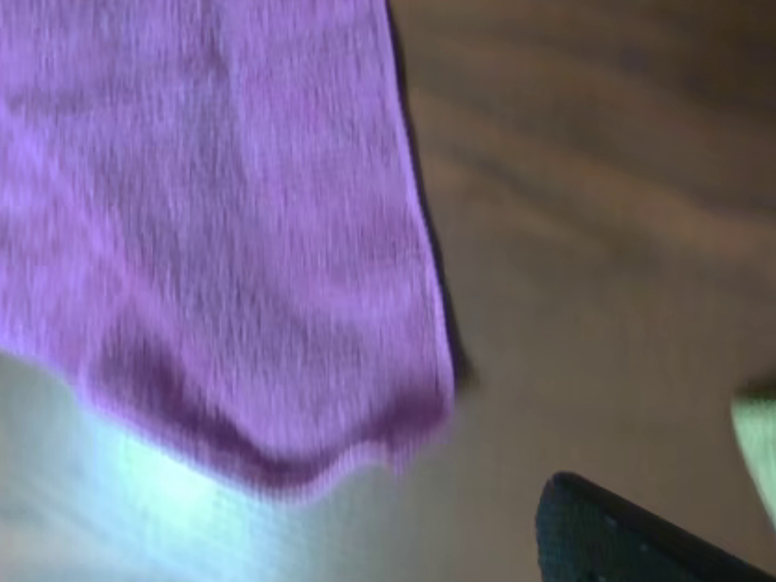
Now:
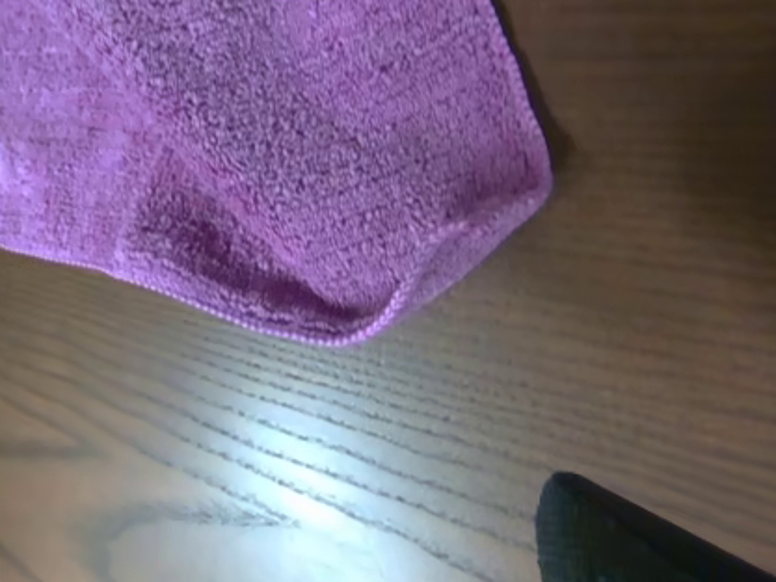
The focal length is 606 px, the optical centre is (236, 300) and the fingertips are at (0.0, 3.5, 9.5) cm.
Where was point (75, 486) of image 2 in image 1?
[14, 542]
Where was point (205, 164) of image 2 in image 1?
[171, 323]
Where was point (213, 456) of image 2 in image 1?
[145, 539]
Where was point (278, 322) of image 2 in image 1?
[221, 459]
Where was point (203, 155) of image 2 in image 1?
[171, 317]
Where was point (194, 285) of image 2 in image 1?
[152, 417]
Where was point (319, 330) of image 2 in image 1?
[253, 475]
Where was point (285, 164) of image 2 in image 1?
[244, 349]
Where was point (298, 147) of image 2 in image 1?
[256, 335]
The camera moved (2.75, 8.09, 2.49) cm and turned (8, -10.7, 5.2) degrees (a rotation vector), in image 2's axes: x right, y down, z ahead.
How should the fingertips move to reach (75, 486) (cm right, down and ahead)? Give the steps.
Match in image 1: (14, 542)
Lens distortion: small
Without the rotation = (14, 542) rotated by (-8, 10.7, -5.2) degrees = (151, 647)
Parallax in y = 647 − 486 = 161 px
Pixels from centre = 647 − 300 = 347 px
Depth = (focal length × move down − pixels from centre × move ahead) ÷ parallax = (606 × 8.09 − 347 × 2.49) ÷ 161 = (4902.54 − 864.03) ÷ 161 = 4038.51 ÷ 161 = 25.1 cm
Right of the camera = (x − centre x) × depth ÷ focal length = (75 − 236) × 25.1 ÷ 606 = -6.7 cm
Down from the camera = (y − centre y) × depth ÷ focal length = (486 − 300) × 25.1 ÷ 606 = 7.7 cm
From the fingertips = (right, down, depth) − fingertips = (-6.7, 7.7, 25.1) − (0.0, 3.5, 9.5) = (-6.7, 4.2, 15.6) cm
Is that point where the fingertips would close? no
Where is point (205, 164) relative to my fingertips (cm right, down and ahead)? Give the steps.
Match in image 1: (171, 323)
Lens distortion: small
Without the rotation = (171, 323) rotated by (-8, 10.7, -5.2) degrees = (291, 409)
Parallax in y = 409 − 164 = 245 px
Pixels from centre = 409 − 300 = 109 px
Depth = (focal length × move down − pixels from centre × move ahead) ÷ parallax = (606 × 8.09 − 109 × 2.49) ÷ 245 = (4902.54 − 271.41) ÷ 245 = 4631.13 ÷ 245 = 18.9 cm
Right of the camera = (x − centre x) × depth ÷ focal length = (205 − 236) × 18.9 ÷ 606 = -1.0 cm
Down from the camera = (y − centre y) × depth ÷ focal length = (164 − 300) × 18.9 ÷ 606 = -4.2 cm
From the fingertips = (right, down, depth) − fingertips = (-1.0, -4.2, 18.9) − (0.0, 3.5, 9.5) = (-1.0, -7.7, 9.4) cm
Is that point where the fingertips would close? no
